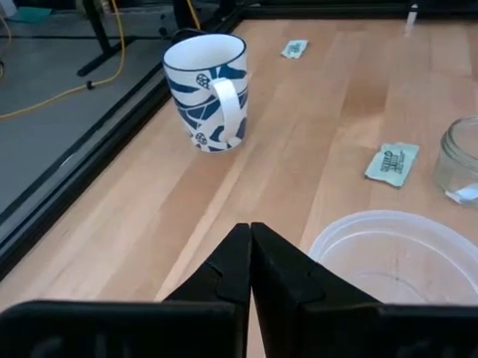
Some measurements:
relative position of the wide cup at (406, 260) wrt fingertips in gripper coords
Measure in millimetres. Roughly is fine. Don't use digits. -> right one hundred twenty-seven millimetres, down seventy-six millimetres, forward one hundred two millimetres
